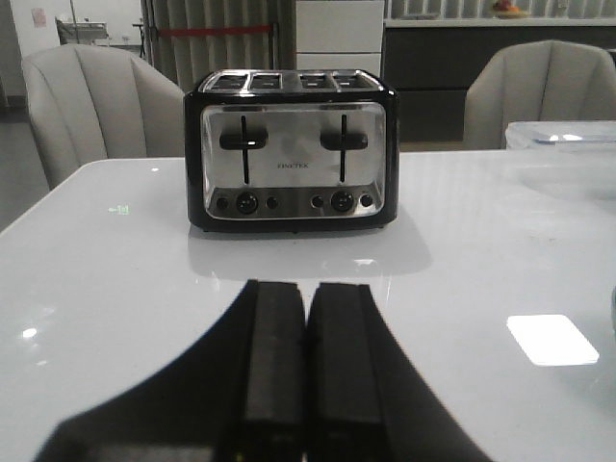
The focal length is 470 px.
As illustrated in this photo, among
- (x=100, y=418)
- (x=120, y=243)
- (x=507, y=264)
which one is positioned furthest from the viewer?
(x=120, y=243)

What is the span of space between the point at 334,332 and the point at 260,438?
2.8 centimetres

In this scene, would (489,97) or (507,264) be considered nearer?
(507,264)

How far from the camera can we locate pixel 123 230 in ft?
1.984

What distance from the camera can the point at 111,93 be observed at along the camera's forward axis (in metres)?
1.455

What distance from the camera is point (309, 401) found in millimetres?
77

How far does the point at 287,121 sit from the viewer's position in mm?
533

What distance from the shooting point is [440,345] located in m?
0.397

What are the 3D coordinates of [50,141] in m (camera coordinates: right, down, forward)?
(-0.697, -0.185, 1.285)

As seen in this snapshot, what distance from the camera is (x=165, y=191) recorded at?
2.422 feet

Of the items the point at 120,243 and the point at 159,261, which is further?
the point at 120,243

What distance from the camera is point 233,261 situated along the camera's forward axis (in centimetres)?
53.0

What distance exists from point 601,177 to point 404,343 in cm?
51.9

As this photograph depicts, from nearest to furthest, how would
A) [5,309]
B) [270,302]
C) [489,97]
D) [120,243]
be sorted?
[270,302] → [5,309] → [120,243] → [489,97]

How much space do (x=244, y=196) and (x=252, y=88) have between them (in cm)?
13.2

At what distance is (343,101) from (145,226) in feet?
0.991

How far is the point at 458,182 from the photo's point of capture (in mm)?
772

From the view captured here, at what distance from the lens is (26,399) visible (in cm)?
34.1

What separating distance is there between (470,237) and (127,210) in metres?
0.464

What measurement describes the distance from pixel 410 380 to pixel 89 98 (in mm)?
1541

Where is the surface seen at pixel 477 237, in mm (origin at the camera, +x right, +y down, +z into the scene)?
(209, 34, 586)

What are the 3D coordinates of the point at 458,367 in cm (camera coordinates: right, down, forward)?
(11.8, 12.4, 37.3)

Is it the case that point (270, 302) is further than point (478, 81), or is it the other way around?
point (478, 81)
